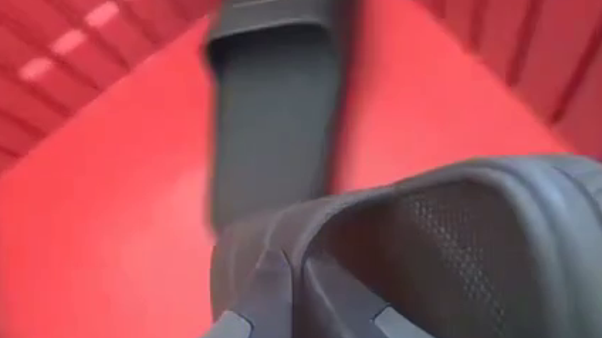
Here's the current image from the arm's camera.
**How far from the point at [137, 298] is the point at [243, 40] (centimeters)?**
Best guess: 18 cm.

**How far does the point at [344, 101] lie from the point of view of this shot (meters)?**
0.28 m.

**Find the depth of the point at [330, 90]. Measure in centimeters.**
27 cm, roughly.

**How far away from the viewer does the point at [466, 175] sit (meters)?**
The depth is 0.10 m.

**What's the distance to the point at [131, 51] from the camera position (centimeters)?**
I'd say 35 cm.

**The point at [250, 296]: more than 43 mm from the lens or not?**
Yes

